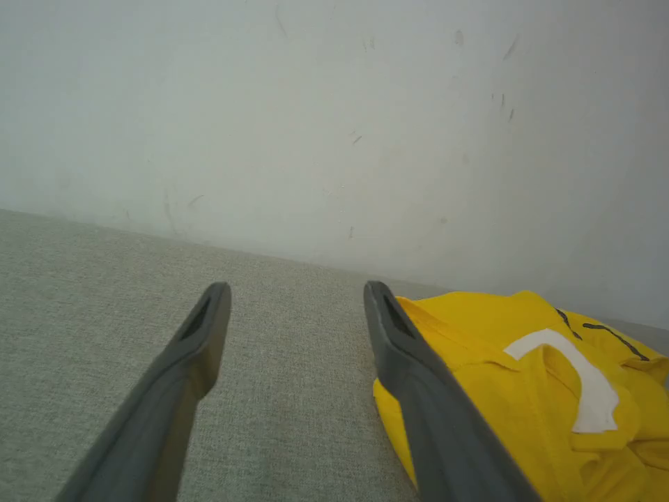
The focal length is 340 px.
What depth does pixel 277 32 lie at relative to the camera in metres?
0.370

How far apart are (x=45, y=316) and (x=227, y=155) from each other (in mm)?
284

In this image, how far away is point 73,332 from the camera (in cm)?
20.1

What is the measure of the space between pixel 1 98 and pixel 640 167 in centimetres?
83.0

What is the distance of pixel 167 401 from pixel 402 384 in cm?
4.9

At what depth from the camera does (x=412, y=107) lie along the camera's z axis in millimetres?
420

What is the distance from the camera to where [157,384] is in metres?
0.066

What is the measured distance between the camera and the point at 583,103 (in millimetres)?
431

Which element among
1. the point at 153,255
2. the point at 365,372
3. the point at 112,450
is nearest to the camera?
the point at 112,450

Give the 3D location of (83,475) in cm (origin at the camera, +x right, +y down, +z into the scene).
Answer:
(-3.7, 3.4, 4.8)

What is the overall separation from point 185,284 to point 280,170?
0.223m

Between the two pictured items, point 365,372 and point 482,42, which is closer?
point 365,372

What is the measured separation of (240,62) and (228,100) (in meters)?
0.045

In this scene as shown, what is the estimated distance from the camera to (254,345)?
0.231 meters

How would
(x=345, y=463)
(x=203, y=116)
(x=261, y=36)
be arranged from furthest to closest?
(x=203, y=116) → (x=261, y=36) → (x=345, y=463)

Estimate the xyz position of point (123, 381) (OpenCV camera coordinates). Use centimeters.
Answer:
(-11.5, 7.2, 18.2)

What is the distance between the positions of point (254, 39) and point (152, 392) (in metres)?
0.409

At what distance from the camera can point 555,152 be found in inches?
18.06

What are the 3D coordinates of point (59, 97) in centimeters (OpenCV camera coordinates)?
(-33.3, -18.6, 38.2)

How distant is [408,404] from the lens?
0.076 m

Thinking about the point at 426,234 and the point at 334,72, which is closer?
the point at 334,72

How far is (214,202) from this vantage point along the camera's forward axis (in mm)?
463

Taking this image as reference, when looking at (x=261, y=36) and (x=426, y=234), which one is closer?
(x=261, y=36)
